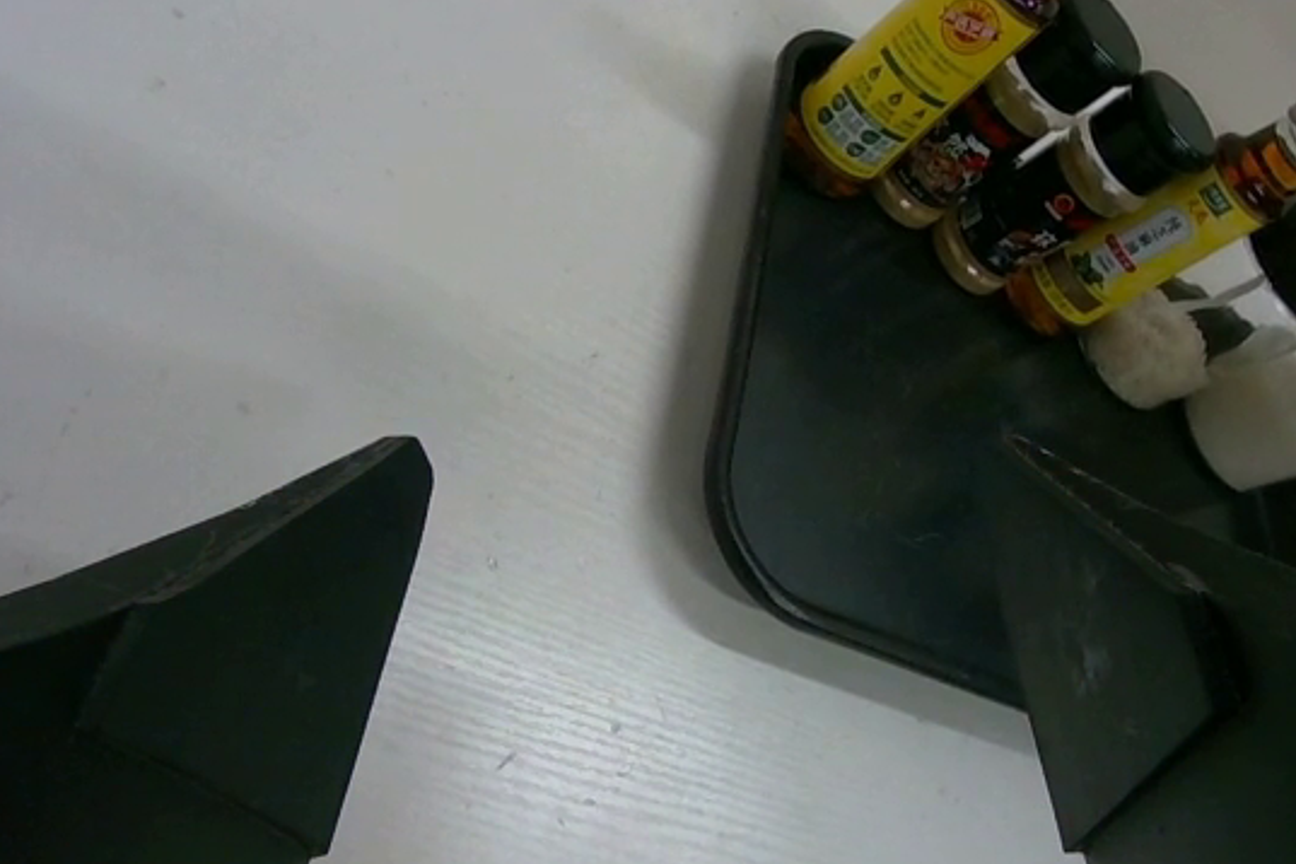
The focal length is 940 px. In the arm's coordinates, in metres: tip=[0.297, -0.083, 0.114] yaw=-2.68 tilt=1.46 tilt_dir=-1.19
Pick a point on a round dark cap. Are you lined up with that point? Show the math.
Round dark cap: pixel (1087, 56)
Spot straight below the gripper: (453, 612)
Error right in the picture ≈ 0.146 m
Error up in the picture ≈ 0.183 m
Picture right, in the arm's axes = (cos(yaw), sin(yaw)) = (cos(-2.68), sin(-2.68)) = (-0.895, -0.445)
Picture up, in the arm's axes = (-sin(yaw), cos(yaw)) = (0.445, -0.895)
Move = error right × picture right + error up × picture up = 0.146 × (-0.895, -0.445) + 0.183 × (0.445, -0.895) = (-0.049, -0.229) m
New position = tip + move = (0.297, -0.083) + (-0.049, -0.229) = (0.248, -0.312) m
Length of the move = √((-0.049)² + (-0.229)²) = 0.234 m
Lined up (within 0.02 m)? 0.234 ≥ 0.02, so no
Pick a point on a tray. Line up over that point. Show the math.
Tray: pixel (877, 382)
Spot straight below the gripper: (453, 612)
Error right in the picture ≈ 0.140 m
Error up in the picture ≈ 0.106 m
Picture right, in the arm's axes = (cos(yaw), sin(yaw)) = (cos(-2.68), sin(-2.68)) = (-0.895, -0.445)
Picture up, in the arm's axes = (-sin(yaw), cos(yaw)) = (0.445, -0.895)
Move = error right × picture right + error up × picture up = 0.140 × (-0.895, -0.445) + 0.106 × (0.445, -0.895) = (-0.078, -0.157) m
New position = tip + move = (0.297, -0.083) + (-0.078, -0.157) = (0.219, -0.240) m
Length of the move = √((-0.078)² + (-0.157)²) = 0.175 m
Lined up before the move (within 0.02 m)? 0.175 ≥ 0.02, so no
